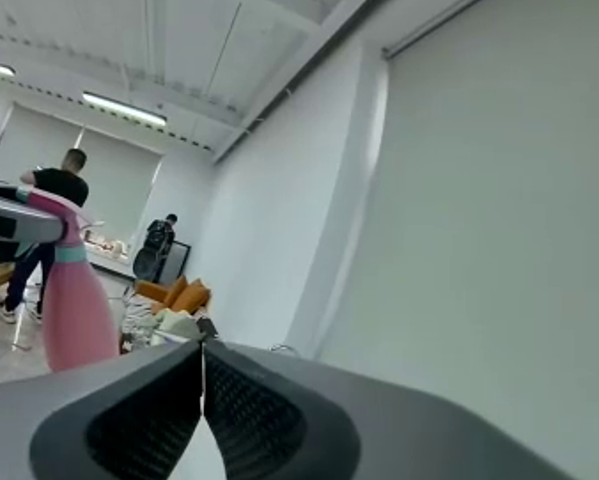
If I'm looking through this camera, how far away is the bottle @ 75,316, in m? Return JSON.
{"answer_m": 0.19}
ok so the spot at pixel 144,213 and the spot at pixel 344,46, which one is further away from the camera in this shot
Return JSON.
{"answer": "spot at pixel 144,213"}
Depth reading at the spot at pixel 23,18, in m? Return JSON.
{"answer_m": 1.18}
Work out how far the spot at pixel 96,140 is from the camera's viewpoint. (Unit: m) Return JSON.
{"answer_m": 3.10}
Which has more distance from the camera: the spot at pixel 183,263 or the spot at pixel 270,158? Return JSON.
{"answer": "spot at pixel 183,263"}
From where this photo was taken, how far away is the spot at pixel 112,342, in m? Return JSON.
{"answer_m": 0.23}
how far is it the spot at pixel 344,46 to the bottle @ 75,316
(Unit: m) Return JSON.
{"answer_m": 1.87}
